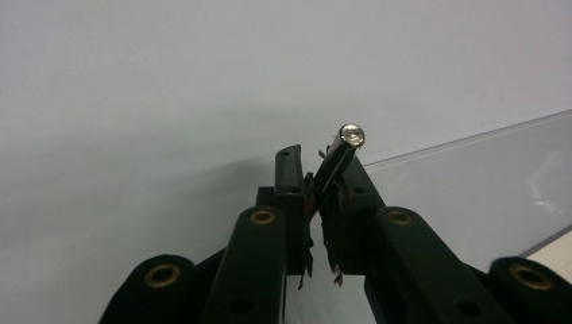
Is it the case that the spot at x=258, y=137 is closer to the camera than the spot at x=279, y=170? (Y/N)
N
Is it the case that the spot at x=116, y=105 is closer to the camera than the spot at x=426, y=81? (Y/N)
Y
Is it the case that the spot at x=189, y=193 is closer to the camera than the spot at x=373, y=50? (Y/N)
Y
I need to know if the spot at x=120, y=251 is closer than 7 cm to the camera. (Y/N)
N
